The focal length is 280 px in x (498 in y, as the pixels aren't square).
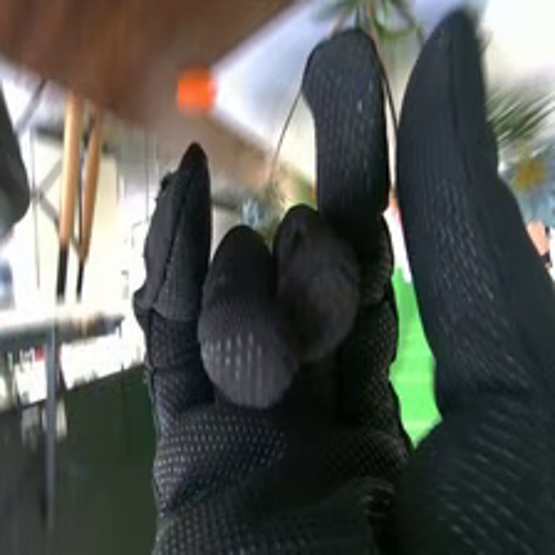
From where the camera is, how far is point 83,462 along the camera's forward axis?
63.3 centimetres

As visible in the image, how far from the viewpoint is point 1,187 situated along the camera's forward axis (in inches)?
27.82

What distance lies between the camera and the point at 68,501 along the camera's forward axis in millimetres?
604

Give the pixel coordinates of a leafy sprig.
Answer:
[370,16]

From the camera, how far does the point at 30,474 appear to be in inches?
21.91
